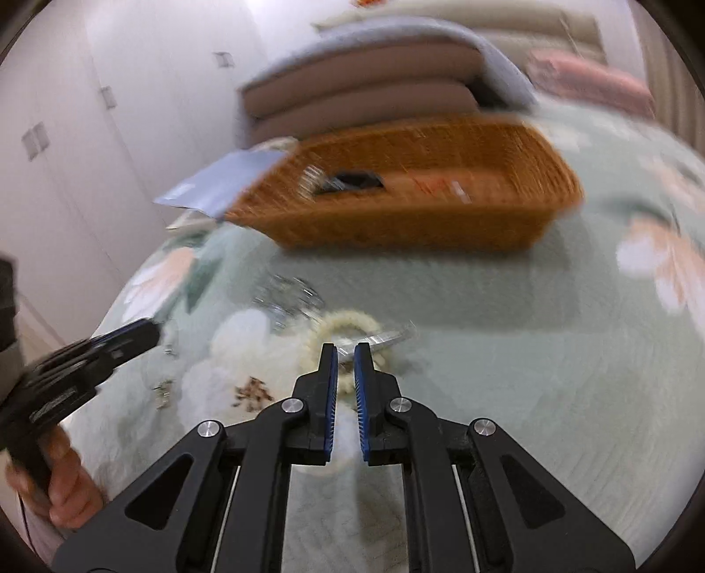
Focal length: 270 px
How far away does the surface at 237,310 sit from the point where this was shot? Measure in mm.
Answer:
220
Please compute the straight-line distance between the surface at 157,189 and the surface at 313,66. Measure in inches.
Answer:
36.3
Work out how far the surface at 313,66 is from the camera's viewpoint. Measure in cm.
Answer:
51.6
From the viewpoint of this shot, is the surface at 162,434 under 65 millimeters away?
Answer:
no
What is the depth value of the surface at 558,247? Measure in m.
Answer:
0.164
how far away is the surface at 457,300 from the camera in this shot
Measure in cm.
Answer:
16.4
